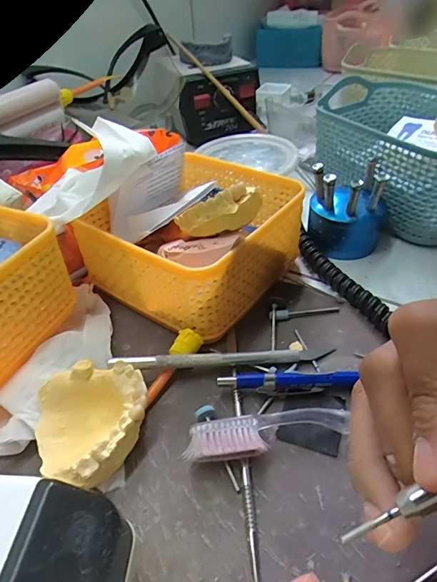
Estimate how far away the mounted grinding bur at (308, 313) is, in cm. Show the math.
Edge pixels: (269, 316), (339, 309)
Physical span ~ 4.9 cm
Span in pixels = sqrt((339 - 269)**2 + (316 - 309)**2) = 70 px
Focal length ~ 410 px
Depth = focal length * physical span / span in pixels = 410 * 4.9 / 70 = 28.7 cm
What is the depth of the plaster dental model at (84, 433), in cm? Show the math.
Edge pixels: (89, 360), (89, 489)
Physical span ~ 6.9 cm
Span in pixels = 489 - 360 = 129 px
Depth = focal length * physical span / span in pixels = 410 * 6.9 / 129 = 21.9 cm
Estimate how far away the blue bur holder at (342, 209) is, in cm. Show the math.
Edge pixels: (369, 161), (369, 255)
Physical span ~ 7.6 cm
Span in pixels = 255 - 161 = 94 px
Depth = focal length * physical span / span in pixels = 410 * 7.6 / 94 = 33.1 cm
